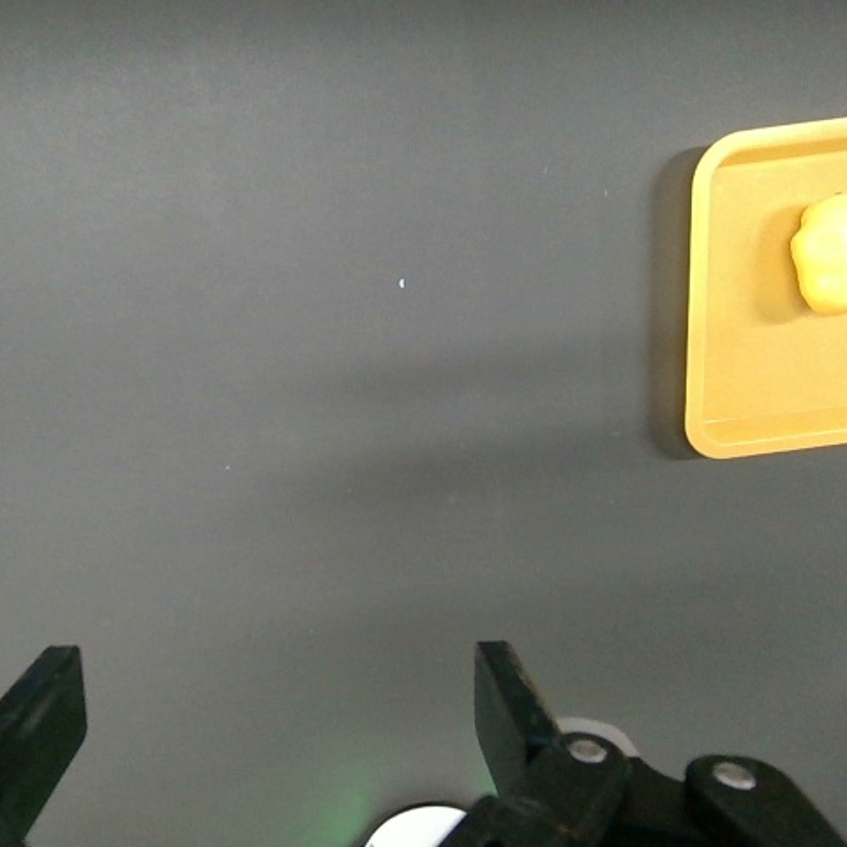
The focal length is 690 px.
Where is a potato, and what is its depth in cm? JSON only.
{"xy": [839, 254], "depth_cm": 52.8}
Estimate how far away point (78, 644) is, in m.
0.651
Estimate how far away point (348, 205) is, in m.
0.546
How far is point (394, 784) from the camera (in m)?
0.706
